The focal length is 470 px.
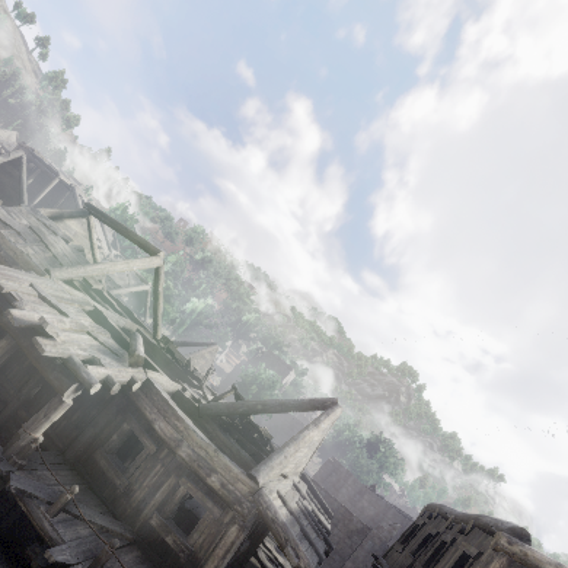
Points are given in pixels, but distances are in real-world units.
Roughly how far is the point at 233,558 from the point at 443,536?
6464mm

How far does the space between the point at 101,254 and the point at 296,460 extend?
39.7m

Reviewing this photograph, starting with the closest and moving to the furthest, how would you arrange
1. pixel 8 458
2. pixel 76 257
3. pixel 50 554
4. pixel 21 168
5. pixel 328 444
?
1. pixel 50 554
2. pixel 8 458
3. pixel 76 257
4. pixel 21 168
5. pixel 328 444

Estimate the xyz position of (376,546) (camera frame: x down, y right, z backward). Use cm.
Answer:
(1675, 578, -2880)

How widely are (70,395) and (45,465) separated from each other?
1.65 metres

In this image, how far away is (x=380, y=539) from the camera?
94.9ft

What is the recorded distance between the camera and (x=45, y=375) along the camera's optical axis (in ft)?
35.3

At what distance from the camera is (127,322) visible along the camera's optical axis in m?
19.9

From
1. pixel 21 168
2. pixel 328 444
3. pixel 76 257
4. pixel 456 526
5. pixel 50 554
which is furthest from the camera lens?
pixel 328 444

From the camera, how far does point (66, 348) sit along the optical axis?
35.2 feet

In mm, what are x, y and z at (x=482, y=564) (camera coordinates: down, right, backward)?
(5840, 4086, -9537)

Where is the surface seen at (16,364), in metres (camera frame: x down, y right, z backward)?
(2.47, -8.07, -13.35)

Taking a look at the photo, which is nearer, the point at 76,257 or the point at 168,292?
the point at 76,257

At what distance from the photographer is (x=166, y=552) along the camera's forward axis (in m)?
10.9

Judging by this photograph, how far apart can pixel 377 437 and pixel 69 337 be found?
2745 inches

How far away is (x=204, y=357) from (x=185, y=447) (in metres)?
28.7

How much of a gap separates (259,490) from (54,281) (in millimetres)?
9032

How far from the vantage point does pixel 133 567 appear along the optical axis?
10.1 m

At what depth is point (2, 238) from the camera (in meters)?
15.3

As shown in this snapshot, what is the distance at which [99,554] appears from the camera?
9.01 metres

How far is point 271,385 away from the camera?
49.6 m

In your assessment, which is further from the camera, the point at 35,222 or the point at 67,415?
the point at 35,222

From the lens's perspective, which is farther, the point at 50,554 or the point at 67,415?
the point at 67,415
